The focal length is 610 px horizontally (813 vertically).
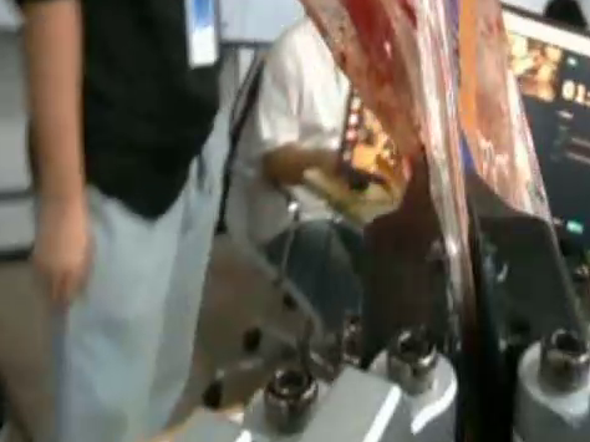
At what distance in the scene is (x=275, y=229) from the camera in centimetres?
195.6

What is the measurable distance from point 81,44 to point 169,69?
0.426 feet

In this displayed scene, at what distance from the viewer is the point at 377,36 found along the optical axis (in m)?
0.140

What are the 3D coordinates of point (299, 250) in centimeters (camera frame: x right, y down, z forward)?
(1.9, 6.7, 186.3)

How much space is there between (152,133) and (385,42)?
90.8cm

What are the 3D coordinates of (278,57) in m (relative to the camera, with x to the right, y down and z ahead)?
(-0.047, -0.388, 1.952)

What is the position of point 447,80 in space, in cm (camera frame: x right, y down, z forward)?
(3.4, -2.4, 13.3)

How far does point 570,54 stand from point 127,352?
98.4 cm

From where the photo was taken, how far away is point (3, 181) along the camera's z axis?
281.8 centimetres

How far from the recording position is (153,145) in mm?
1018

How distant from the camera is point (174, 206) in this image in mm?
1103

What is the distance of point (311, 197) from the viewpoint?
183.6cm

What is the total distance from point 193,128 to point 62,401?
407 mm

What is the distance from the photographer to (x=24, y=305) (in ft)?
8.322

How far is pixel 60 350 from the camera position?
3.513 feet

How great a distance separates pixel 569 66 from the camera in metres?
1.234
